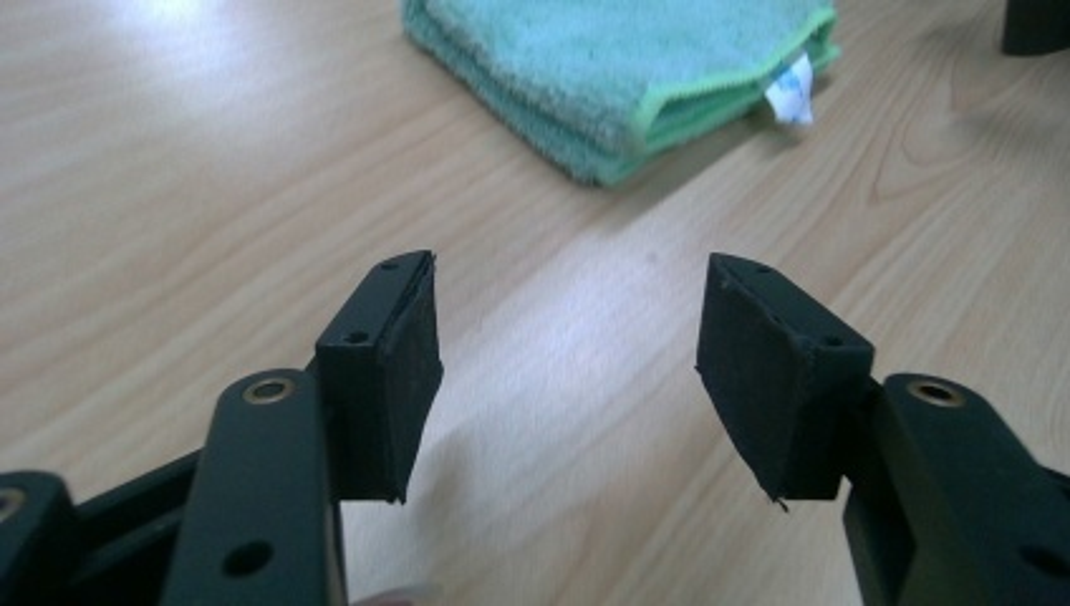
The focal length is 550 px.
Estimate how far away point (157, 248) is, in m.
0.155
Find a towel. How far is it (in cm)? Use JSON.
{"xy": [611, 77], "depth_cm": 17.0}
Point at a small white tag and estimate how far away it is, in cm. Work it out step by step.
Pixel: (788, 89)
Edge pixels: (788, 66), (788, 122)
Size in pixels = 122 − 66 = 56 px
True size ≈ 2.0 cm
Distance from the camera = focal length × true size ÷ size in pixels = 550 × 2.0 ÷ 56 = 19.6 cm
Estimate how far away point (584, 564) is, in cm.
11.7
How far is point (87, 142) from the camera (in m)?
0.176
